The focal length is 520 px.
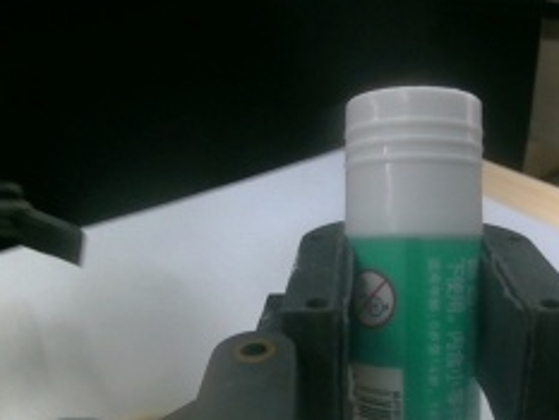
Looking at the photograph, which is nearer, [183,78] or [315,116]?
[183,78]

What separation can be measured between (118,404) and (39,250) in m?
0.104

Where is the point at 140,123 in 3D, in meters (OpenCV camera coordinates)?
(-0.218, -0.138, 0.889)

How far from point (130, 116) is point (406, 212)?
0.854 metres

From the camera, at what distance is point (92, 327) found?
40.1 cm

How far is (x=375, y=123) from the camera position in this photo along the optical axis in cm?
8.0

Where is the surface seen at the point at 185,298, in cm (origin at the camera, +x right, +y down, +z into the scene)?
(-7.0, 6.8, 41.2)

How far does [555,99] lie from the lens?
5.009 feet

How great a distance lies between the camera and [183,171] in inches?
37.12

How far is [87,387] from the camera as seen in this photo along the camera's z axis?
342 millimetres

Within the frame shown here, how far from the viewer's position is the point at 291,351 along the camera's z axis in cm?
6.7

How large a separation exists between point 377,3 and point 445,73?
9.87 inches

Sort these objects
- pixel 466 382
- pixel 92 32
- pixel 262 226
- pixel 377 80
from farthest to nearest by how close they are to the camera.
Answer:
pixel 377 80
pixel 92 32
pixel 262 226
pixel 466 382

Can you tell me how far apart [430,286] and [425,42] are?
1.153m

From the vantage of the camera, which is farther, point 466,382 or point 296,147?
point 296,147

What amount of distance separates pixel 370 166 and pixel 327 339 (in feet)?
0.090

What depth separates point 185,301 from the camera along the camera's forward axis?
40.9 cm

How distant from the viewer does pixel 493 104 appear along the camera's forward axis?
1.306 meters

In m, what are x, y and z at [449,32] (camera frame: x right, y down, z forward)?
(0.393, -0.411, 1.174)

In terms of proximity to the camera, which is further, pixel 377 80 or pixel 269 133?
pixel 377 80

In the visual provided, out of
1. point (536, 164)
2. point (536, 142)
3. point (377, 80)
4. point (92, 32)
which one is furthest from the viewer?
point (536, 164)

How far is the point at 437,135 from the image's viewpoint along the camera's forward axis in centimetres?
7.7

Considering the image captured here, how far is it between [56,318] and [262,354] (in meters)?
0.394
